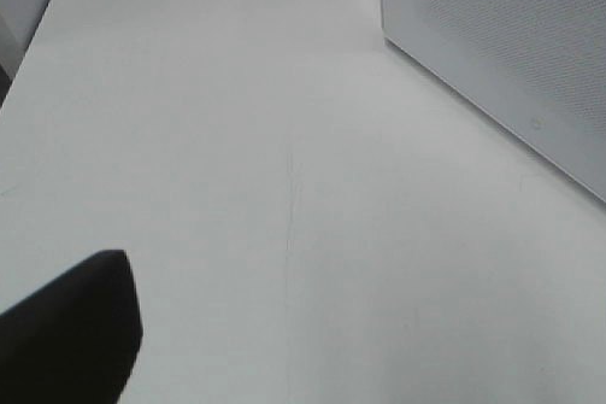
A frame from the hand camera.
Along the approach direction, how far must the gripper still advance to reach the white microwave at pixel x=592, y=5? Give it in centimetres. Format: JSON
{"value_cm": 24.1}
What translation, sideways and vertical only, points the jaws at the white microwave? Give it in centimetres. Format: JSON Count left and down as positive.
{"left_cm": -12.4, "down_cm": -2.1}
